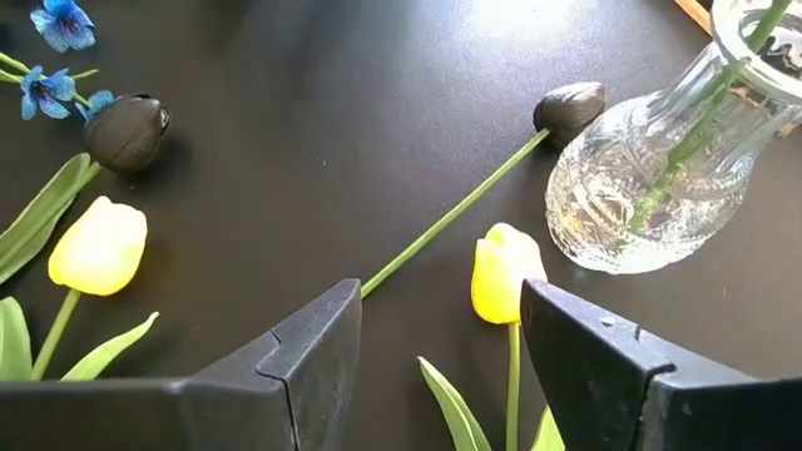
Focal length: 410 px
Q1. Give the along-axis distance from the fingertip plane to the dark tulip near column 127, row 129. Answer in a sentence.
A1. The approach depth from the fingertips to the dark tulip near column 127, row 129 is about 0.122 metres.

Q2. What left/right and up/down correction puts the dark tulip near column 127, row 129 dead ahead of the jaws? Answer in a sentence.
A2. Pointing the fingers straight at the dark tulip near column 127, row 129 calls for a shift of 0.160 metres left and 0.028 metres up.

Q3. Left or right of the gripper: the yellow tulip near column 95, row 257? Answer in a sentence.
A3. To bring the tool in line with the yellow tulip near column 95, row 257, nudge it left.

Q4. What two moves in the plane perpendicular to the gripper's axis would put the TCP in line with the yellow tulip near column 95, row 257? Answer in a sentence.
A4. Aligning the claw with the yellow tulip near column 95, row 257 in gripper coordinates takes 0.155 metres left and 0.024 metres down.

